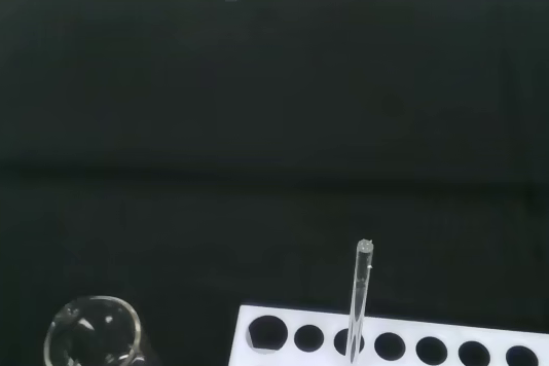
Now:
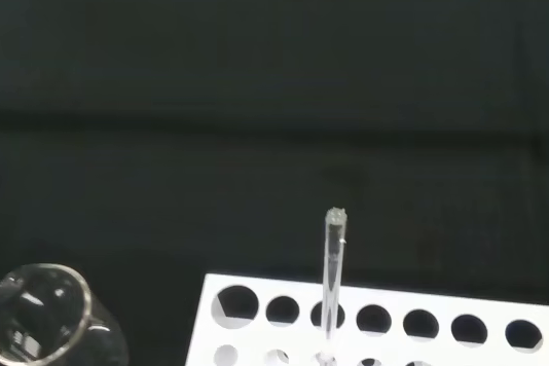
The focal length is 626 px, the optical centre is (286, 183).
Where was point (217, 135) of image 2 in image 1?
[242, 182]
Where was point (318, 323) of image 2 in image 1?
[341, 347]
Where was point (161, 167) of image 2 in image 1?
[192, 211]
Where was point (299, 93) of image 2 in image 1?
[315, 144]
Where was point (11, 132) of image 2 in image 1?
[56, 179]
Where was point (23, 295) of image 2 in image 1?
[80, 321]
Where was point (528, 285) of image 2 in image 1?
[527, 318]
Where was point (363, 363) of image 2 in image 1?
out of view
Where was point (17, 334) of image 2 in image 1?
[70, 360]
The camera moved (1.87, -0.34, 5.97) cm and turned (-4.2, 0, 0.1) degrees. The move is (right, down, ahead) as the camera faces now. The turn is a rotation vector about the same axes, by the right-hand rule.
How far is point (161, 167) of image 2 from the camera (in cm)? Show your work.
Same point in image 1: (192, 211)
Lens distortion: small
Without the rotation = (192, 211) rotated by (4.2, 0, -0.1) degrees = (192, 165)
Disparity in x = 192 − 161 = 31 px
Pixels from centre = 192 − 286 = -94 px
Depth = (focal length × move right − pixels from centre × move ahead) / disparity = (626 × 1.87 − (-94) × 5.97) / 31 = (1170.62 − (-561.18)) / 31 = 1731.8 / 31 = 55.9 cm
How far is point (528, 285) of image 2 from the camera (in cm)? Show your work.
Same point in image 1: (527, 318)
Lens distortion: small
Without the rotation = (527, 318) rotated by (4.2, 0, -0.1) degrees = (524, 270)
Disparity in y = 270 − 285 = -15 px
Pixels from centre = 270 − 183 = 87 px
Depth = (focal length × move down − pixels from centre × move ahead) / disparity = (626 × (-0.34) − 87 × 5.97) / (-15) = (-212.84 − 519.39) / (-15) = -732.23 / (-15) = 48.8 cm
